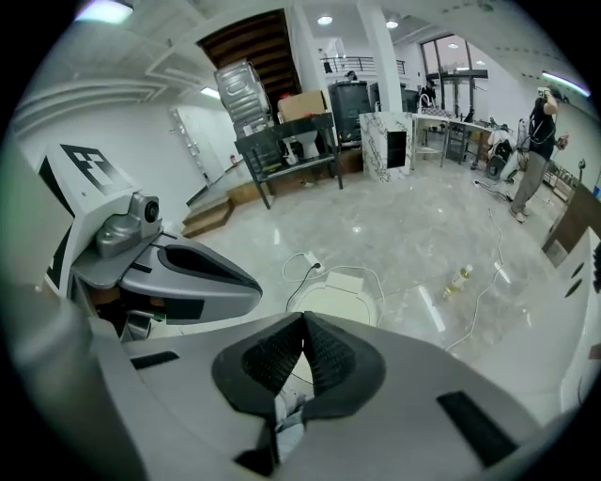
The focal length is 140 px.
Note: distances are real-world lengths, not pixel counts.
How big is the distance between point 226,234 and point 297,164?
119.4 centimetres

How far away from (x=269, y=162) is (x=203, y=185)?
74.98 inches

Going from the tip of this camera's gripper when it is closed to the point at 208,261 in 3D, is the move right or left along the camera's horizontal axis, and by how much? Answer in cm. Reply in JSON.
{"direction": "left", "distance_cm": 9.0}

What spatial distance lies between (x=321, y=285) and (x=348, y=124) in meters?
2.361

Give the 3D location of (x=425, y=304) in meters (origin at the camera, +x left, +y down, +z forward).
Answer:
(-0.647, 0.324, 0.595)

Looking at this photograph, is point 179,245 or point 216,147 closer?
point 179,245

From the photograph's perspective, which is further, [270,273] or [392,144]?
[392,144]

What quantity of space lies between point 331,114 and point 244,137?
868 mm

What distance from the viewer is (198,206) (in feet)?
7.104

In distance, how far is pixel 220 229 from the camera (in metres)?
1.747

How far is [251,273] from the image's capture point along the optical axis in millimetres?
1067

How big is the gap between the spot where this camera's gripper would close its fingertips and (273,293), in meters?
0.856

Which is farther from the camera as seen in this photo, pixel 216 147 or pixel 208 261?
pixel 216 147

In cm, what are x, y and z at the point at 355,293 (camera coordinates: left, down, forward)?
(-13.8, 13.5, 36.8)

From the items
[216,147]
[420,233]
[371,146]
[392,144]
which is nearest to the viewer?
[420,233]

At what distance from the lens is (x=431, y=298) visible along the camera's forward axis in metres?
0.605

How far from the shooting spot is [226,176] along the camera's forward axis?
124.77 inches

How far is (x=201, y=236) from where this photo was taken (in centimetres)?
179.8

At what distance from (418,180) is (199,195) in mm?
3875

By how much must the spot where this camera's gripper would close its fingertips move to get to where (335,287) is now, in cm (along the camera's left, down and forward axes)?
(-9.5, 6.9, 29.0)

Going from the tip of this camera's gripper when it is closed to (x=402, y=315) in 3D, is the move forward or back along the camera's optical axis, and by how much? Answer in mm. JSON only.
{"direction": "forward", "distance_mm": 500}

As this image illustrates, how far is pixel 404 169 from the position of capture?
4.761ft

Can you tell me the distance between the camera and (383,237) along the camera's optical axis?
0.987 m

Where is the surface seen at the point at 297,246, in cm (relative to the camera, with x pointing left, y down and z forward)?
(6.2, 1.8, 114.6)

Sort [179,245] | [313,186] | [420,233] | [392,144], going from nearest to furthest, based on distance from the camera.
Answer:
1. [179,245]
2. [420,233]
3. [392,144]
4. [313,186]

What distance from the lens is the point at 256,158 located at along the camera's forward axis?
172.6cm

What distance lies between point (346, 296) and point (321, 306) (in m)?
0.072
